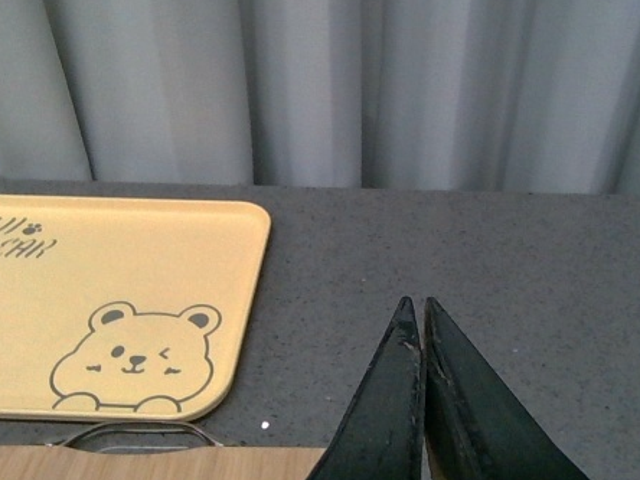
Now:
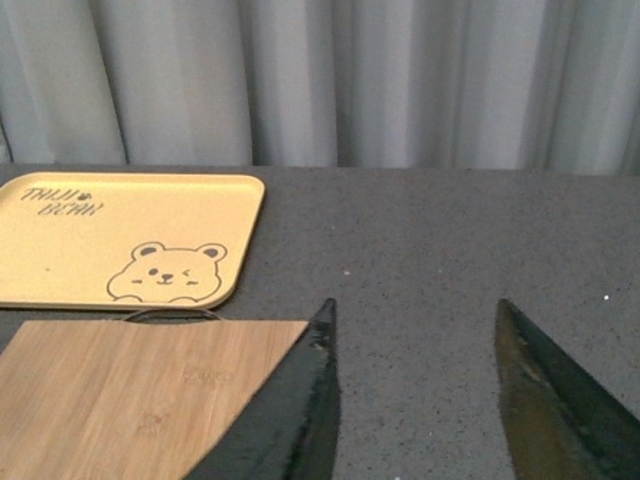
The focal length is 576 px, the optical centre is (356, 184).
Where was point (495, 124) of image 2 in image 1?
[565, 138]
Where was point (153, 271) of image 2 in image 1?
[118, 351]
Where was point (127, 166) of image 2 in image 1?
[92, 184]
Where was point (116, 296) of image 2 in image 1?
[62, 393]
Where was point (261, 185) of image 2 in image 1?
[265, 215]
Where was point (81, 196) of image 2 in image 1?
[28, 229]
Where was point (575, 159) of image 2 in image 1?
out of view
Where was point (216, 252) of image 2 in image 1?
[207, 320]
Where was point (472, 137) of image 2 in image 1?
[532, 153]
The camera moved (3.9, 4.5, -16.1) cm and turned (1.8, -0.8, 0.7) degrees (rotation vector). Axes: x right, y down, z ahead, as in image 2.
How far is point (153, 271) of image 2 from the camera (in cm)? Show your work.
Same point in image 1: (118, 351)
Lens distortion: small
Without the rotation = (118, 351) rotated by (-1.8, 0.8, -0.7) degrees = (127, 373)
Parallax in y = 373 - 271 = 102 px
Pixels from centre = 373 - 184 = 189 px
Depth = (focal length × move down - pixels from centre × move ahead) / parallax = (576 × 4.5 - 189 × (-16.1)) / 102 = (2592 - (-3042.9)) / 102 = 5634.9 / 102 = 55.2 cm
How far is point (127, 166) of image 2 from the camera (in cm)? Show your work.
Same point in image 1: (92, 184)
Lens distortion: small
Without the rotation = (92, 184) rotated by (-1.8, 0.8, -0.7) degrees = (102, 205)
Parallax in y = 205 - 166 = 39 px
Pixels from centre = 205 - 184 = 21 px
Depth = (focal length × move down - pixels from centre × move ahead) / parallax = (576 × 4.5 - 21 × (-16.1)) / 39 = (2592 - (-338.1)) / 39 = 2930.1 / 39 = 75.1 cm
